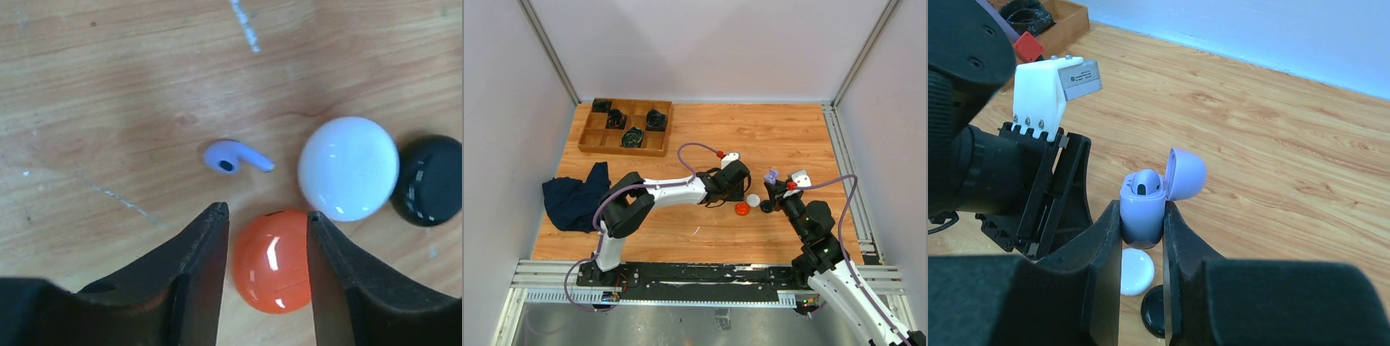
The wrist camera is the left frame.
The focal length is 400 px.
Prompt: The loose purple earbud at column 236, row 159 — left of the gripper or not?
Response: yes

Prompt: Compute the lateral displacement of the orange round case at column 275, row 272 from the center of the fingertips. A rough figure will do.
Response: About 5 mm right.

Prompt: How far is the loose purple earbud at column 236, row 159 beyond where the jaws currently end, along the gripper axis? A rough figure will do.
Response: Approximately 31 mm.

